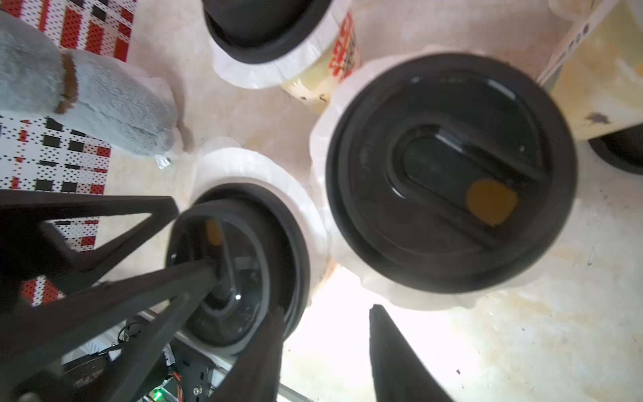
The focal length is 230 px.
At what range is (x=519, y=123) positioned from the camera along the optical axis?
7.5cm

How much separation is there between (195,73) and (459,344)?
533mm

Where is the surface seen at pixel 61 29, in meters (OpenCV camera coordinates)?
(-0.484, -0.289, 0.415)

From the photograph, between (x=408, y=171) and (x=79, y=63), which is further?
(x=79, y=63)

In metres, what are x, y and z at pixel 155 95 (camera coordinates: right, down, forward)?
(-0.269, -0.151, 0.357)

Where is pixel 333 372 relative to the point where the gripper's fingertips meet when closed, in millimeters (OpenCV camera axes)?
(11, 154, 187)

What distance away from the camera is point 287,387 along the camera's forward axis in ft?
0.99

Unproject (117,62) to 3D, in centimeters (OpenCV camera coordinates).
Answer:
(-32.6, -19.8, 35.4)

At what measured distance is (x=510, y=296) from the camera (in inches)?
8.85

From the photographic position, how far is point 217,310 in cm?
12.1

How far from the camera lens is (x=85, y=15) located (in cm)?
43.7

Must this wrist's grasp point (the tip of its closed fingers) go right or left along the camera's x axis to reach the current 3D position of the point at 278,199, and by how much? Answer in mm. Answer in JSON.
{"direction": "left", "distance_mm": 24}

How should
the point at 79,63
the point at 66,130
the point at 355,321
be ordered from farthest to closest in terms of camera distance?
the point at 66,130
the point at 79,63
the point at 355,321

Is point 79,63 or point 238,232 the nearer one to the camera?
point 238,232

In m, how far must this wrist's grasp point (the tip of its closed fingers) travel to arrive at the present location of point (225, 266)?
0.06

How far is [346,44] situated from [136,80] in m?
0.37

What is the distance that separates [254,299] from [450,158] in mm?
106

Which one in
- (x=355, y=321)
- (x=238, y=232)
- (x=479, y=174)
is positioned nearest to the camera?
(x=479, y=174)

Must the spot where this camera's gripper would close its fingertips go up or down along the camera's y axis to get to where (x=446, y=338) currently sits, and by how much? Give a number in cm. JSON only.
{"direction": "down", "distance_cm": 9.1}

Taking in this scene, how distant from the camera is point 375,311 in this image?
0.291 feet

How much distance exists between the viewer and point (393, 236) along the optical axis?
3.39 inches

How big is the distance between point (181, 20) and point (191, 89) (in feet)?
0.44

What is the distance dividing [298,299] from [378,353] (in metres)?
0.04

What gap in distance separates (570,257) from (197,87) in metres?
0.54

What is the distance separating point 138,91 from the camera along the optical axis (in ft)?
1.12

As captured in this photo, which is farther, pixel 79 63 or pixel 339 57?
pixel 79 63

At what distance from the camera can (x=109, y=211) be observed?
0.459ft
